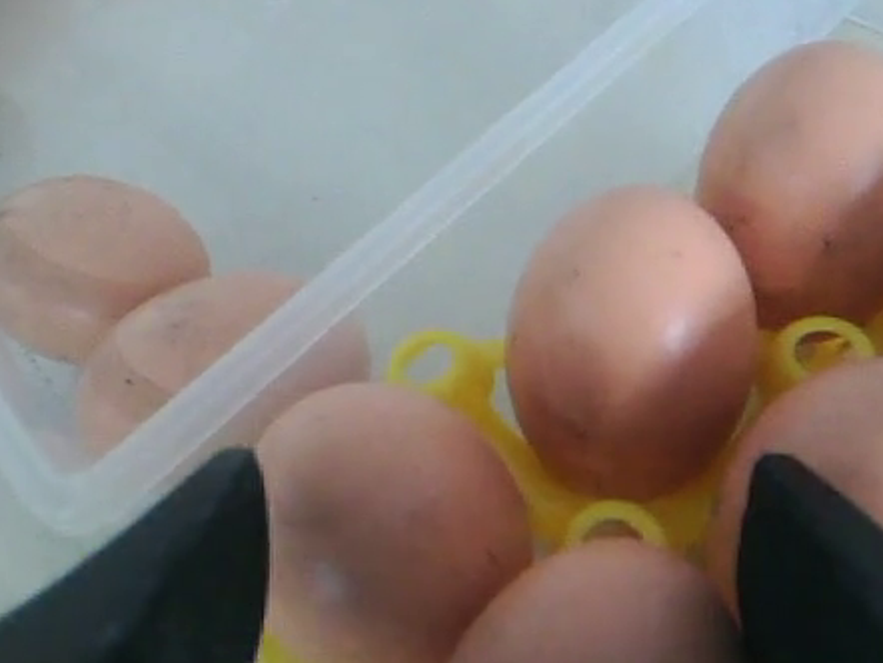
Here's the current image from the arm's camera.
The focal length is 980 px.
1. Does the tray at column 798, row 346 lie left or right of the jaws?
Right.
2. I need to point straight at the egg at column 590, row 660. How much left/right, how much up/down?
Right by 0.008 m; down by 0.002 m.
